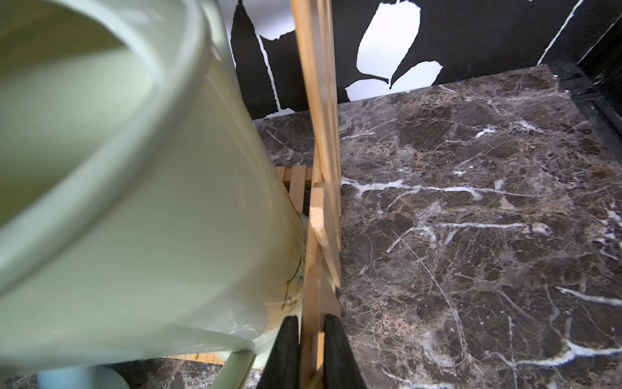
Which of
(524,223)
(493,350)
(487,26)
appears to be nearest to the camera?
(493,350)

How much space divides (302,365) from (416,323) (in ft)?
0.635

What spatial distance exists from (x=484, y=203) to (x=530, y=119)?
135 mm

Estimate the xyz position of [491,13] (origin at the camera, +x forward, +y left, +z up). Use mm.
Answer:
(265, -223, 211)

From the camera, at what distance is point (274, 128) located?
0.352m

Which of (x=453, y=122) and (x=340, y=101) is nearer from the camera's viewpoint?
(x=453, y=122)

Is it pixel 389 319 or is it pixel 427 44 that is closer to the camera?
pixel 389 319

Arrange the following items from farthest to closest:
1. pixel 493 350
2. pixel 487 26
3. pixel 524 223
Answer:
pixel 487 26, pixel 524 223, pixel 493 350

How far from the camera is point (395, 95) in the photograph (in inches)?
13.24

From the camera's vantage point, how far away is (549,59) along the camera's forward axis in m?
0.320

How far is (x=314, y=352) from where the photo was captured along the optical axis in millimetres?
79

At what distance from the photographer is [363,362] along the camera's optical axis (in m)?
0.214

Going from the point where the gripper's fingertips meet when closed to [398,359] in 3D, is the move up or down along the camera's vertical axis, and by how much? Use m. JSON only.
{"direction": "down", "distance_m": 0.093}

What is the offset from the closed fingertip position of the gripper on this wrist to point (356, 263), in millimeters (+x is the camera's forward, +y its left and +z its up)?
(156, -56, -18)

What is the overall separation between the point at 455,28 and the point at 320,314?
0.360m

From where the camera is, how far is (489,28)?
27.9cm

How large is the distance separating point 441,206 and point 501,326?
0.119 meters

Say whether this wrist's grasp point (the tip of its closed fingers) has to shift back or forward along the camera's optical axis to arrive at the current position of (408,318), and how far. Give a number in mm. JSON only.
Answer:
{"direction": "forward", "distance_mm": 127}

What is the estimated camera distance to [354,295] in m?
0.238

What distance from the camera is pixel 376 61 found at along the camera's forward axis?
307 millimetres

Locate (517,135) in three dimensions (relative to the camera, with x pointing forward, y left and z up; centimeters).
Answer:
(27.7, -26.7, 7.6)

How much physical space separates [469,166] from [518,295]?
0.140m

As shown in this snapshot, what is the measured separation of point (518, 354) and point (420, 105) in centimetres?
28.9

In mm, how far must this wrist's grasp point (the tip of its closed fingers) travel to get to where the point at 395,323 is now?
168

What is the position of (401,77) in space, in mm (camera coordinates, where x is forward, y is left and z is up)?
(331, -142, 173)

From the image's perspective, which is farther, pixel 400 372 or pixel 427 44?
pixel 427 44

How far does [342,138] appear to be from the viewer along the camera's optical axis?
0.322 metres
